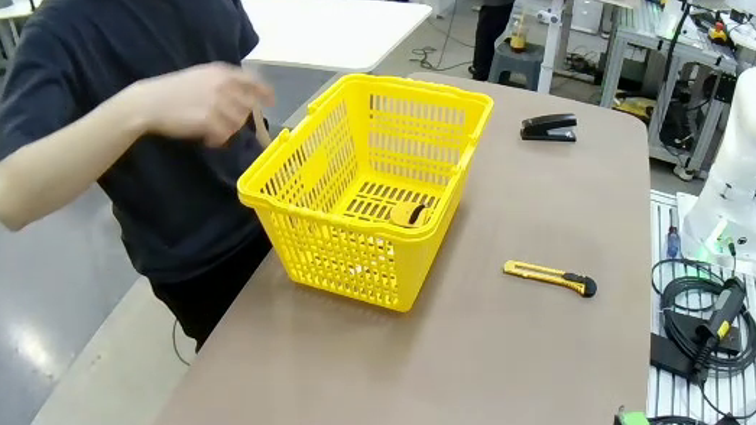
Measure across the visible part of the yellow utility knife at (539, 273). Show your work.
Actual size ≈ 14.3 cm
Opposite edges: (506, 263), (596, 290)
Size in pixels = sqrt((596 - 506)^2 + (290 - 263)^2) = 94 px
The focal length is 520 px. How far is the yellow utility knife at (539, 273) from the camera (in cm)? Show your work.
Depth = focal length * actual size / size in pixels = 520 * 14.3 / 94 = 79.1 cm
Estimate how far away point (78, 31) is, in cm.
51.0
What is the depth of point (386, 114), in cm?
84.4
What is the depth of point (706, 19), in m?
2.218
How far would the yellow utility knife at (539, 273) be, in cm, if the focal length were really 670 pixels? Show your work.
Depth = focal length * actual size / size in pixels = 670 * 14.3 / 94 = 101.9 cm
